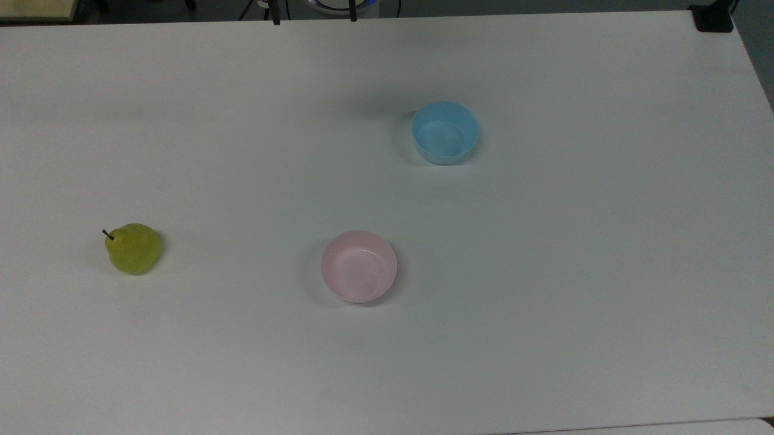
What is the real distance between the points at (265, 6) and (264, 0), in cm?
1.5
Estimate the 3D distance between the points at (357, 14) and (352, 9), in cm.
1.3
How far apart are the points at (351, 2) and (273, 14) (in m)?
0.094
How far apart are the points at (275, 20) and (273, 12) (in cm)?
1.3
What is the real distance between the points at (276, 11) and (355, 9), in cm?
9.3
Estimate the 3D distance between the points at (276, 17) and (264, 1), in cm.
2.8
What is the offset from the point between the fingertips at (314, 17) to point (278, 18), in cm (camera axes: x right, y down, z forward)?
-4.3, 0.4, -0.8
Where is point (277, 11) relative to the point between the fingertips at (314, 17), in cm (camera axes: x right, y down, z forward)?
-4.2, -0.2, -1.2
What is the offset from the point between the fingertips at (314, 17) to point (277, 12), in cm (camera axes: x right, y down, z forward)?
-4.3, -0.1, -1.2
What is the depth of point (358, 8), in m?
0.636
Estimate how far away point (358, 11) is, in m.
0.640
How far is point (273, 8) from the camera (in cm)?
62.6
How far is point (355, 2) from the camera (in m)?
0.629
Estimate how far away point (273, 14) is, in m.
0.634
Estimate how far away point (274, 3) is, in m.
0.623
